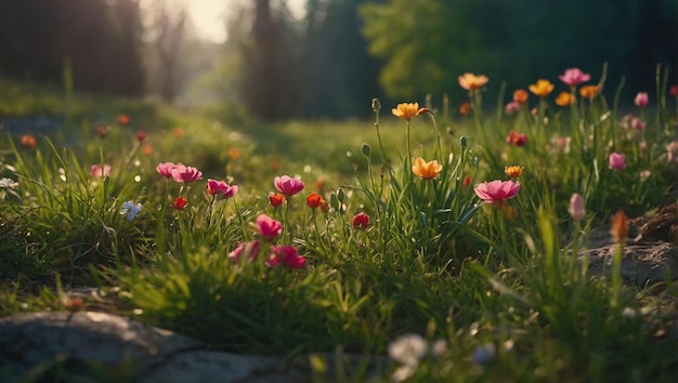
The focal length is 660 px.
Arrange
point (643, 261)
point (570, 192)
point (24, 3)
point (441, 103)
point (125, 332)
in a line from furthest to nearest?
point (441, 103)
point (24, 3)
point (570, 192)
point (643, 261)
point (125, 332)

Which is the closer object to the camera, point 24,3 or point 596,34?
point 24,3

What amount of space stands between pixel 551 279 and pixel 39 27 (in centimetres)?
1153

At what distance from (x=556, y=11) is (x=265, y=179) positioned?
1393cm

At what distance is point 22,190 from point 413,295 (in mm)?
1961

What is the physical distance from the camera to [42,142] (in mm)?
5164

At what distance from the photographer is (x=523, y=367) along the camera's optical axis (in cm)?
159

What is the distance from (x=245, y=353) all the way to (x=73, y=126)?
5337mm

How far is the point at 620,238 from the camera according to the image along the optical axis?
5.58 feet

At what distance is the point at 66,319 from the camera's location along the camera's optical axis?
1919 millimetres

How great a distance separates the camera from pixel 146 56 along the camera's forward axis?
51.9 ft

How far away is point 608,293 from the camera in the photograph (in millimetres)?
2010

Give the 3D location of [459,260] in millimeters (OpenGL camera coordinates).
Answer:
(501, -286, -2760)

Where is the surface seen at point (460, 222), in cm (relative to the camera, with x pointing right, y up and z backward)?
(48, -12, -264)

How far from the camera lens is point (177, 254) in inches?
91.6

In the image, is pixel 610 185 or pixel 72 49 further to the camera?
pixel 72 49

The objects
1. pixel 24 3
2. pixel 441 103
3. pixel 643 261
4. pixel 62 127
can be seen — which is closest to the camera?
pixel 643 261

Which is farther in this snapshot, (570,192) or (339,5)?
(339,5)

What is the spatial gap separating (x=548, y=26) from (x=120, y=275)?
1653 cm

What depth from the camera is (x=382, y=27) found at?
843 inches

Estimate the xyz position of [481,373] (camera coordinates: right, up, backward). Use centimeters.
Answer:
(35, -45, -163)

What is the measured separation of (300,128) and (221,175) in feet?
20.5

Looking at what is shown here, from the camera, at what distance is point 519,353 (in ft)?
6.17
